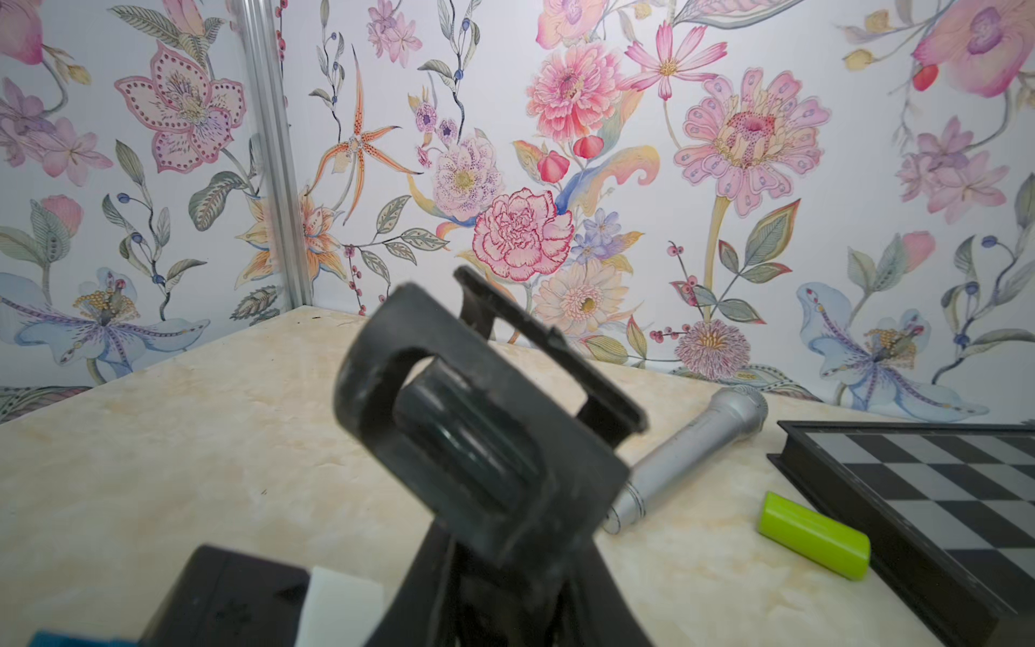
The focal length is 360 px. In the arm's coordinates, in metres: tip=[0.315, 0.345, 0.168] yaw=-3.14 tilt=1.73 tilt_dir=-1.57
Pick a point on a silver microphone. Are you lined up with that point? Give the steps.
Silver microphone: at (735, 414)
Where the gripper would land if it went straight down: below the picture
Gap right in the picture ~ 0.225 m
Gap up in the picture ~ 0.238 m
Picture right, in the arm's axes = (cos(yaw), sin(yaw)) = (cos(-3.14), sin(-3.14)) = (-1.000, -0.002)
Picture up, in the arm's axes = (-sin(yaw), cos(yaw)) = (0.002, -1.000)
Move = gap right * picture right + gap up * picture up = 0.225 * (-1.000, -0.002) + 0.238 * (0.002, -1.000) = (-0.225, -0.238) m
Target = tip + move = (0.315, 0.345) + (-0.225, -0.238) = (0.090, 0.107) m
Length of the move = sqrt((-0.225)**2 + (-0.238)**2) = 0.328 m
Lined up (within 0.02 m)? 0.328 >= 0.02, so no
